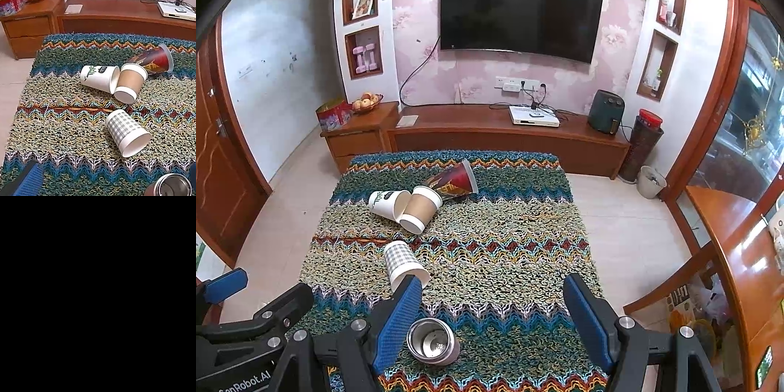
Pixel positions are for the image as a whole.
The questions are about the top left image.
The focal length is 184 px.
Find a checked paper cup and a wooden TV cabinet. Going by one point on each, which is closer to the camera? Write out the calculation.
Checked paper cup: pixel (127, 132), depth ≈ 35.3 cm
Wooden TV cabinet: pixel (144, 16), depth ≈ 131.4 cm
Depths: 35.3 < 131.4
Closer to the camera: checked paper cup
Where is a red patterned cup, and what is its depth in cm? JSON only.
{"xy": [152, 59], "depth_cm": 47.4}
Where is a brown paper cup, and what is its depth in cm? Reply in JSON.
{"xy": [130, 82], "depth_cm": 43.2}
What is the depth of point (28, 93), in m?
0.479
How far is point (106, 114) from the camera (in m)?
0.452
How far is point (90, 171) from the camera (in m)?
0.376
